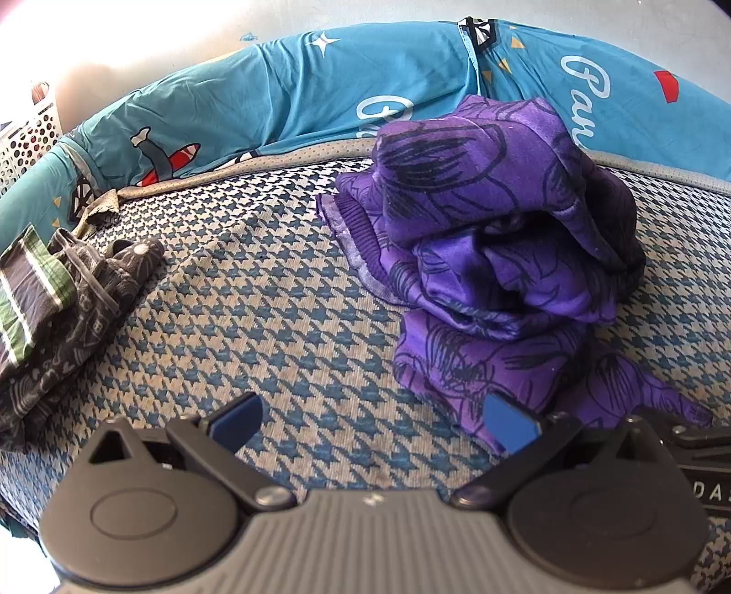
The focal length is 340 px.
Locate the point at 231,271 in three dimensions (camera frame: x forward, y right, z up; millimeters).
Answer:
(309, -137, 43)

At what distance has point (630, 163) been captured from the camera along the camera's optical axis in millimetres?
348

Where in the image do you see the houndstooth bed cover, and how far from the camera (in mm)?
[256, 315], 274 mm

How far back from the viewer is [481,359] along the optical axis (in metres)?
0.19

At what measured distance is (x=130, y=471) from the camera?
5.6 centimetres

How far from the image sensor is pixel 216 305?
0.940ft

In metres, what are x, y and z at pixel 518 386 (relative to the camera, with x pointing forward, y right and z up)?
(0.172, 0.079, -0.039)

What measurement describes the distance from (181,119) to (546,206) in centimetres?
52.7

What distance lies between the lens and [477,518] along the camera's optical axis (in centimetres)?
5.3

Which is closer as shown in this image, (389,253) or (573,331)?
(573,331)

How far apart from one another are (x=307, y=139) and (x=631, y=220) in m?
0.40

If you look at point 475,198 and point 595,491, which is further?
point 475,198

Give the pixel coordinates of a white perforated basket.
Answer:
(28, 133)

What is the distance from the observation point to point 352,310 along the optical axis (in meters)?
0.27

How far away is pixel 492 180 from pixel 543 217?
0.188 ft

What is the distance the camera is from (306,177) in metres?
0.38

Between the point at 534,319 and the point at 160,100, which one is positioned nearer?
the point at 534,319

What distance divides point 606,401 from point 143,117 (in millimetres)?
688

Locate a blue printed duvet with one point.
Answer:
[320, 92]

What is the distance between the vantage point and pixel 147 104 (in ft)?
1.24
